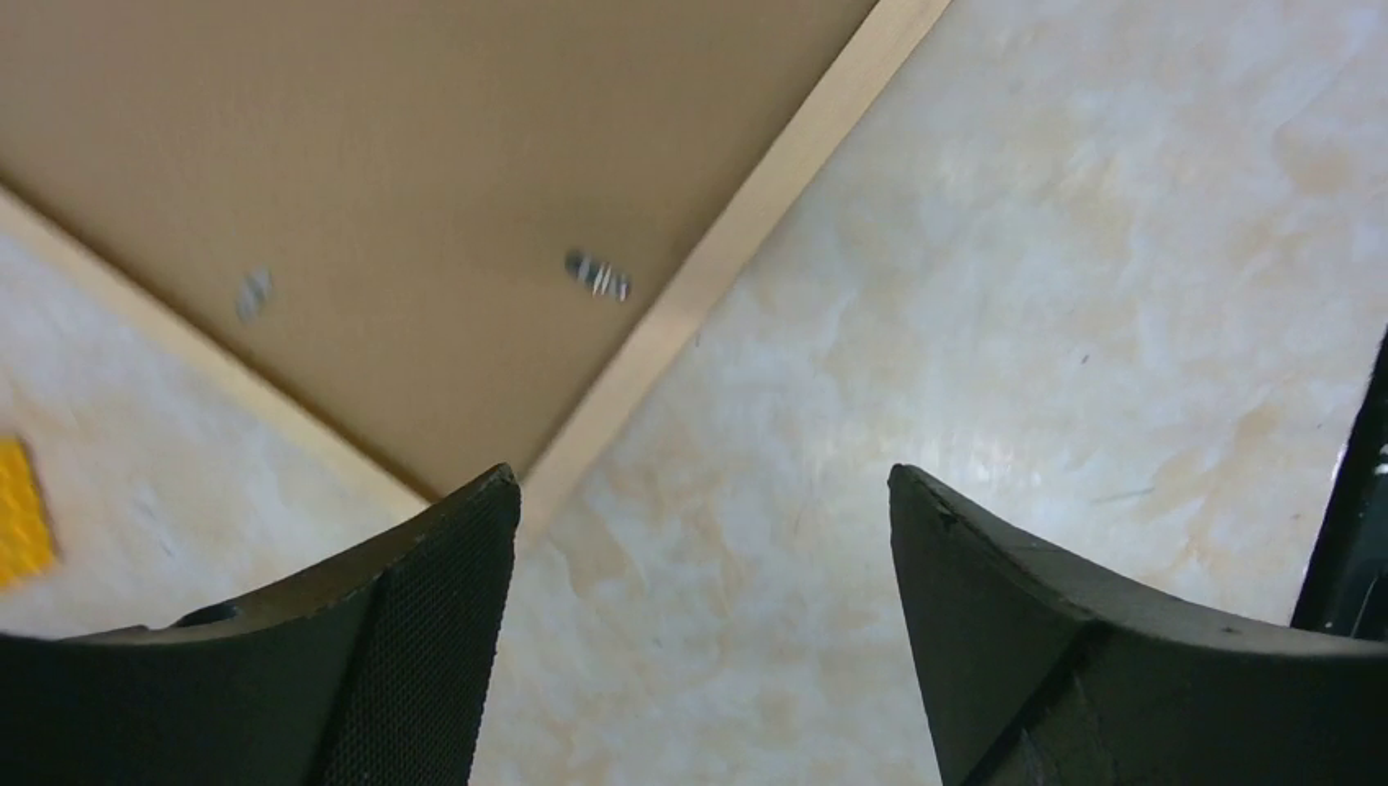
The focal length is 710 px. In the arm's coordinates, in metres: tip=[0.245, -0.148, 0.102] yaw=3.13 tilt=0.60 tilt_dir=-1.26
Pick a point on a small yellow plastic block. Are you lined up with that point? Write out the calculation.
Small yellow plastic block: pixel (17, 500)
Where the gripper would land if lowered straight down: (764, 368)
Gap right in the image ≈ -0.318 m
Gap up in the image ≈ -0.071 m
Image right, in the arm's axes = (cos(yaw), sin(yaw)) = (cos(3.13), sin(3.13)) = (-1.000, 0.012)
Image up, in the arm's axes = (-sin(yaw), cos(yaw)) = (-0.012, -1.000)
Move = gap right × image right + gap up × image up = -0.318 × (-1.000, 0.012) + (-0.071) × (-0.012, -1.000) = (0.319, 0.067) m
New position = tip + move = (0.245, -0.148) + (0.319, 0.067) = (0.564, -0.081) m
Distance to move = √(0.319² + 0.067²) = 0.326 m
Lined up (within 0.02 m)? 0.326 ≥ 0.02, so no
